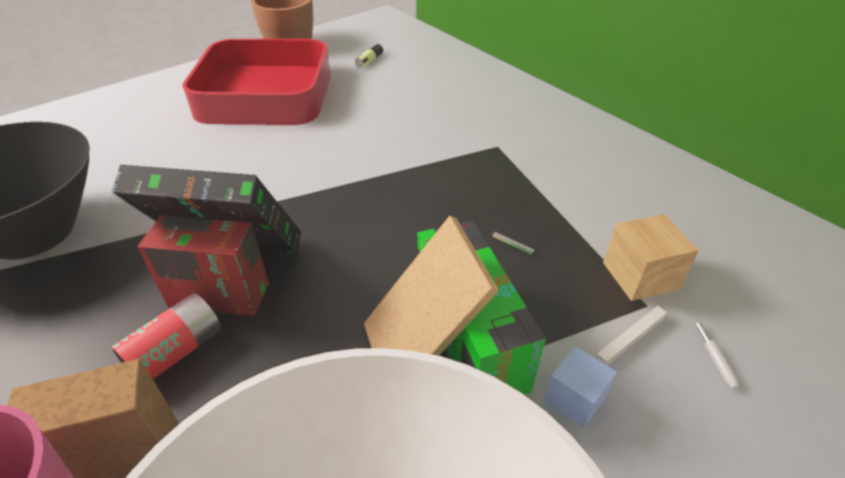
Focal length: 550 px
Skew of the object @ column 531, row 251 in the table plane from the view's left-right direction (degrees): 36
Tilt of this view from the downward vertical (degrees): 47
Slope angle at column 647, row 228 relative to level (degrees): 0
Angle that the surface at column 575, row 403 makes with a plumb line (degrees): 0
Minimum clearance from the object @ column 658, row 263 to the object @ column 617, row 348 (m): 0.015
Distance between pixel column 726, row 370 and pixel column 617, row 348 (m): 0.072
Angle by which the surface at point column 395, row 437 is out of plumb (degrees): 46
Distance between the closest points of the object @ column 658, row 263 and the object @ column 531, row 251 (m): 0.057
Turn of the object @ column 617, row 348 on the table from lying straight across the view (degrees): 38
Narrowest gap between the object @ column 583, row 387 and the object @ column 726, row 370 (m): 0.083
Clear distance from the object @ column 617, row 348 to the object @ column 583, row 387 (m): 0.019
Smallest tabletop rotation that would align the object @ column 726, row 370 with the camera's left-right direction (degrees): 84
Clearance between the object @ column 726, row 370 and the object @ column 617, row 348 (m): 0.022
